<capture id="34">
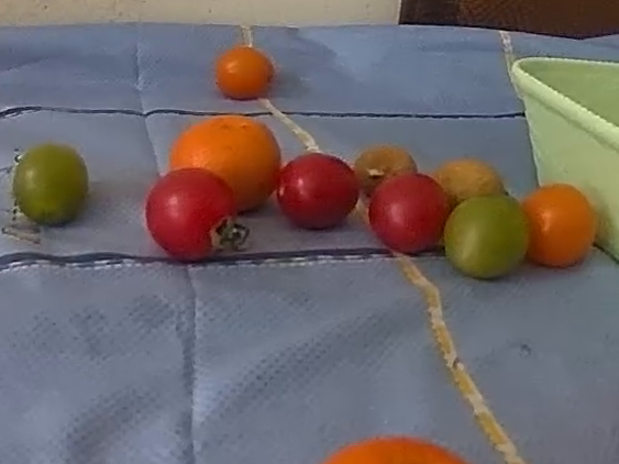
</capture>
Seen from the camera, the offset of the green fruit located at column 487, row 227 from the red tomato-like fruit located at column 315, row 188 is 2.3 inches right, 0.6 inches down and 0.5 inches back.
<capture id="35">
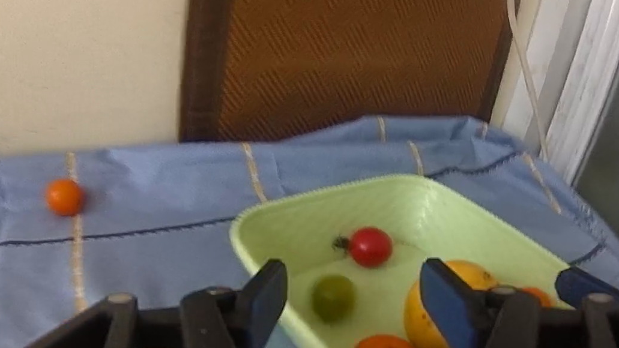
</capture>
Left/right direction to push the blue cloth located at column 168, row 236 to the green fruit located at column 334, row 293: right.
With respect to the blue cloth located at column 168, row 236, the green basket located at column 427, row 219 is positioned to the right in the frame.
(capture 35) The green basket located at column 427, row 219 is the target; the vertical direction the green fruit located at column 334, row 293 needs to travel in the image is up.
